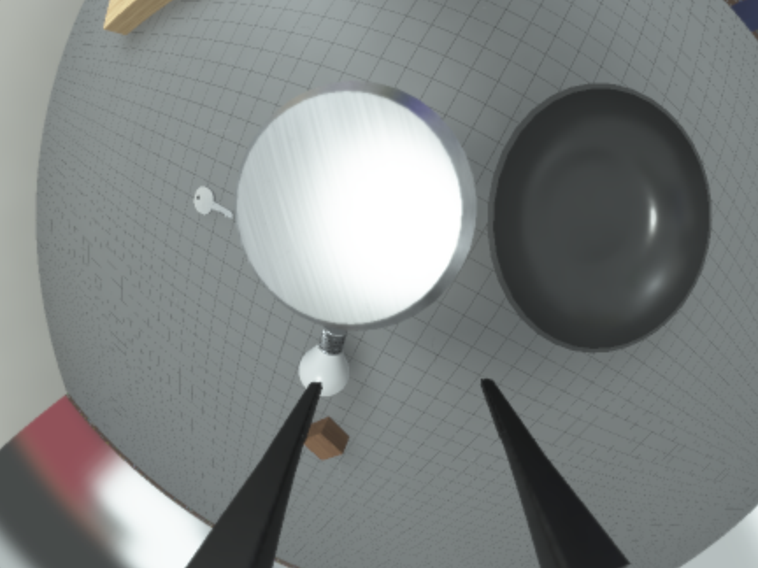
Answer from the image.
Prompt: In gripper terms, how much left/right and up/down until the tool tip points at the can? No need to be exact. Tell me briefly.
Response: Correction is 0 inches left and 3 inches up.

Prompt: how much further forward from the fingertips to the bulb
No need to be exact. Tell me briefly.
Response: I'd say 2 inches.

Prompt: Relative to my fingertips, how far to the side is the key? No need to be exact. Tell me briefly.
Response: From here, 6 inches left.

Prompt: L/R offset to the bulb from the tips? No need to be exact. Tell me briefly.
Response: From here, 2 inches left.

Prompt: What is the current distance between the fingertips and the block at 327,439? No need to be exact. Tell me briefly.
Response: About 5 inches.

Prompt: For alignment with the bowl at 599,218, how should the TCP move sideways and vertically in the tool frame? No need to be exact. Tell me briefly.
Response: About 5 inches right and 3 inches up.

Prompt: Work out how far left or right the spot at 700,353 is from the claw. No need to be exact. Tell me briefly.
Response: That's 11 inches right.

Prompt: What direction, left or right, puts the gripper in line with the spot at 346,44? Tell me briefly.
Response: Confirmed: left.

